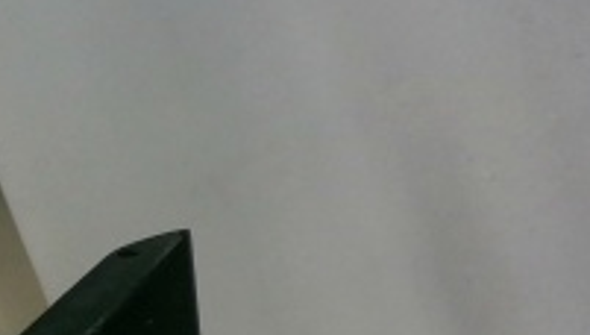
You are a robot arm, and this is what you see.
- the point at (13, 166) camera depth: 0.24 m.
- the point at (491, 201) observed depth: 0.20 m.
- camera range to the point at (397, 160): 0.21 m.
- camera range to the point at (459, 19): 0.21 m.
- Distance (the point at (491, 201), the point at (289, 333)): 0.08 m.
- depth to the point at (523, 127): 0.20 m.
- the point at (289, 333) z-depth: 0.22 m.
